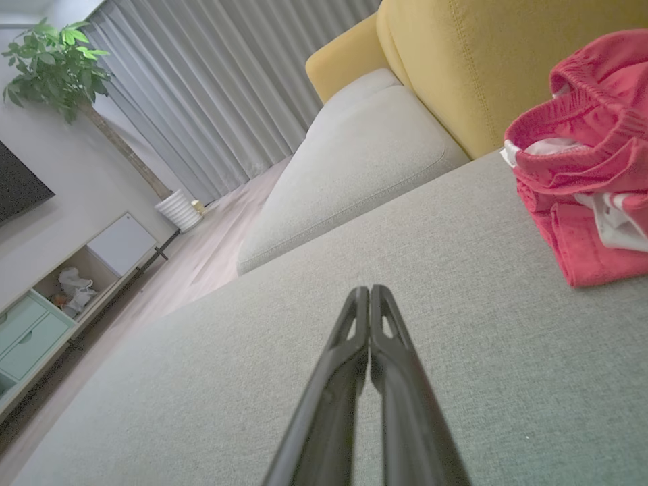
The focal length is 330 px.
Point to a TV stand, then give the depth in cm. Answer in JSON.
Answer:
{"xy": [36, 317], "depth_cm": 204.4}

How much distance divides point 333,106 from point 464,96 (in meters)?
1.671

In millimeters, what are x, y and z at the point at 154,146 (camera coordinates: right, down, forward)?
(-1921, -1101, 4145)

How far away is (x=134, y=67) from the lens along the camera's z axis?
12.295ft

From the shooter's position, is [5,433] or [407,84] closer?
[407,84]

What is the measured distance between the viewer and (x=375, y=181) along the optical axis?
65.7cm

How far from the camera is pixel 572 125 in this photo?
21.9cm

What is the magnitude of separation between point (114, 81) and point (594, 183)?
183.29 inches

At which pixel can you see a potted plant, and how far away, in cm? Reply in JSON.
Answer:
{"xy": [69, 61], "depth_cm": 306.5}

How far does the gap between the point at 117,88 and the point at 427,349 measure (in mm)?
4619

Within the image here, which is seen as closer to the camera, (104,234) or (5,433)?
(5,433)

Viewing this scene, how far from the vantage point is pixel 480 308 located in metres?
0.218

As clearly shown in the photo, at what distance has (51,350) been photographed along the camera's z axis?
2043 mm

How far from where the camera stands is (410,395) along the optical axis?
0.062m

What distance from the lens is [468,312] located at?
0.221 metres

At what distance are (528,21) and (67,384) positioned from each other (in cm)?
248.2

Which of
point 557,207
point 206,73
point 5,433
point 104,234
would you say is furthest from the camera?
point 206,73

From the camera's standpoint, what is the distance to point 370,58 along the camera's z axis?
259.6 cm

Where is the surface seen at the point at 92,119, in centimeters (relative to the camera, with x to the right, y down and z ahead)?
(-208.6, -111.4, 331.2)
